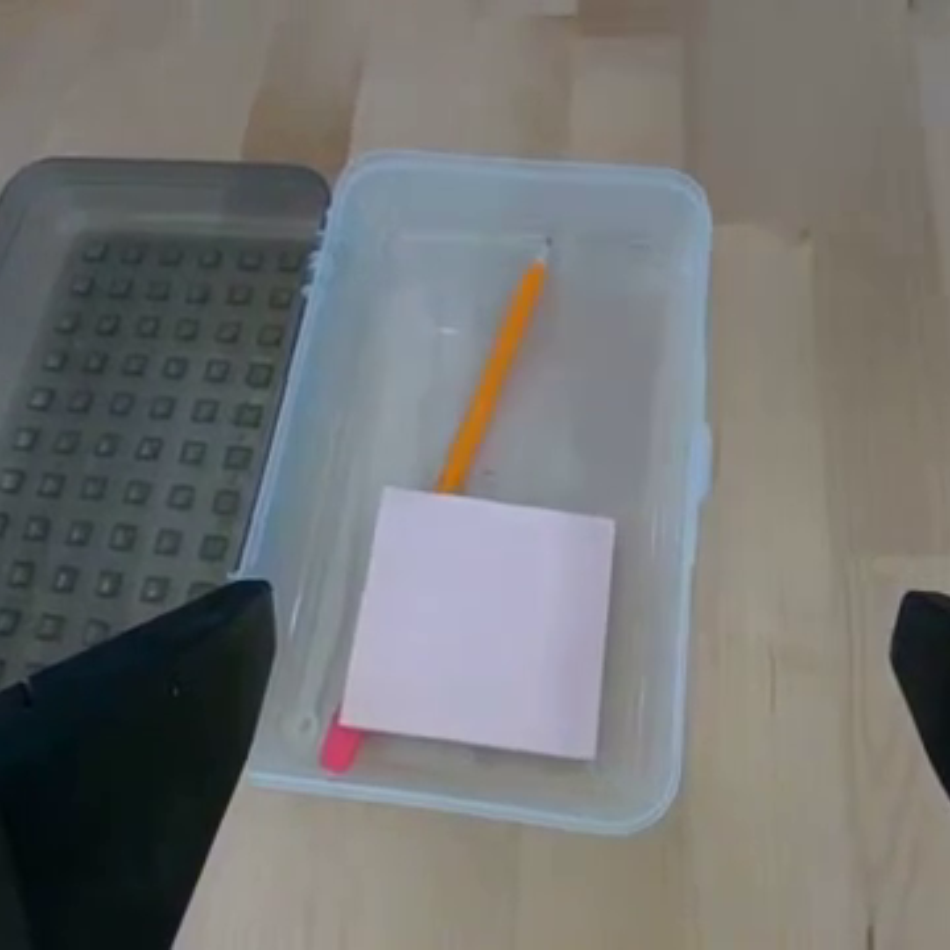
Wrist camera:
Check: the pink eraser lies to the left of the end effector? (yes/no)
Yes.
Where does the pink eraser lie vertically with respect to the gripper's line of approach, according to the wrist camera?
Go 10.8 centimetres down.
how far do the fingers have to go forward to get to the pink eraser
About 11.8 centimetres.
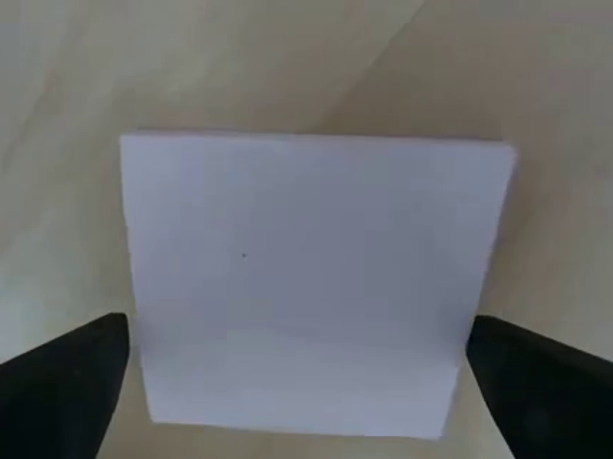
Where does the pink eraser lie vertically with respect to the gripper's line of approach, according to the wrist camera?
Go 1.7 centimetres up.
